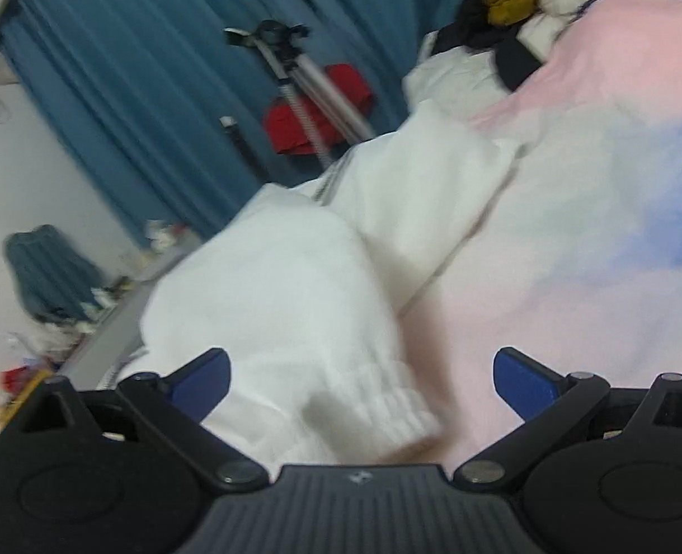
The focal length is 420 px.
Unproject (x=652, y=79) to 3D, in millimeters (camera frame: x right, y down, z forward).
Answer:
(238, -149, 224)

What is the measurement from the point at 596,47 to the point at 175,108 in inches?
66.25

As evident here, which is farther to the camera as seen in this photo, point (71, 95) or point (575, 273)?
point (71, 95)

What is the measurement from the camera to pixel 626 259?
0.18m

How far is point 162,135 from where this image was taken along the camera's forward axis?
166.3 centimetres

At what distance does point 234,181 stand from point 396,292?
5.179 feet

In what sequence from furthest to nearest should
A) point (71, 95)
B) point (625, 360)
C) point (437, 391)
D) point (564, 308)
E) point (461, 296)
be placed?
1. point (71, 95)
2. point (461, 296)
3. point (437, 391)
4. point (564, 308)
5. point (625, 360)

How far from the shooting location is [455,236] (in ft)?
0.98

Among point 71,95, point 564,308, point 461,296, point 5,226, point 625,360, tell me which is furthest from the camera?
point 71,95

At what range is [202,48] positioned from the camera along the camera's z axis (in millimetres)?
1415

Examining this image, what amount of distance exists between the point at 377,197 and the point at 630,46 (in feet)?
0.88

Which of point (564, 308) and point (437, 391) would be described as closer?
point (564, 308)

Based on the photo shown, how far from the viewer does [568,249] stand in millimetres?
217

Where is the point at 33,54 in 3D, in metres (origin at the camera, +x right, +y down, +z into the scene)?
(-1.682, -1.158, 1.525)

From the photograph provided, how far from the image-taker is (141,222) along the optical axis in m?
1.94

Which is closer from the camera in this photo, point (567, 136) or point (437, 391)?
point (437, 391)

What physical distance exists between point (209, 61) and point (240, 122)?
29.0 cm

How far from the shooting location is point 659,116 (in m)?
0.21

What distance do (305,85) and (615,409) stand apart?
1.35 m

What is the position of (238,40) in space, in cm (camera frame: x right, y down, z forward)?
(-33.7, -74.6, 113.8)

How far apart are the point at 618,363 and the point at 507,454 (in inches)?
4.88

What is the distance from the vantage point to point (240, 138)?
1.15 metres

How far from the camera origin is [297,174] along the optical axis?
1.58 metres
